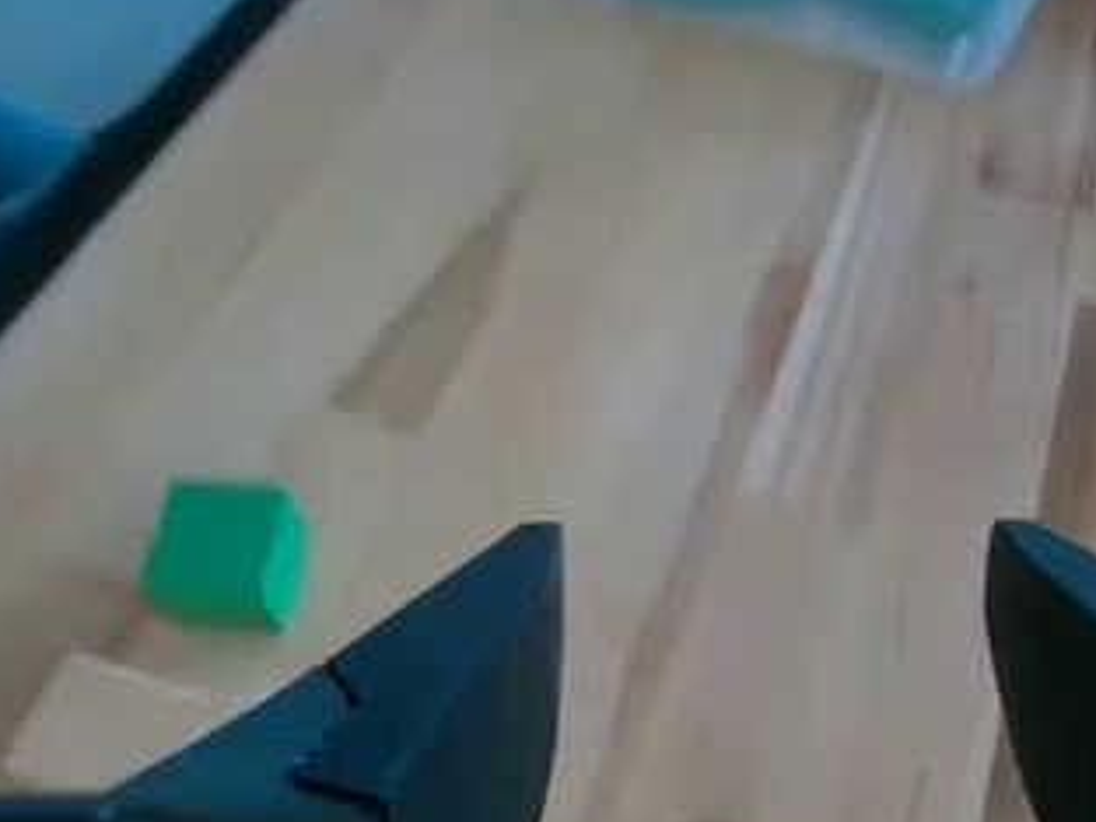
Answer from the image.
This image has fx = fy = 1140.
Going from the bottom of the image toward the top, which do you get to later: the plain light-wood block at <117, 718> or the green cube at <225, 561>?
the green cube
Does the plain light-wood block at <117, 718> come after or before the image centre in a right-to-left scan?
after
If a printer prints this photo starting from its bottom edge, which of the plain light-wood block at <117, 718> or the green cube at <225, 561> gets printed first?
the plain light-wood block
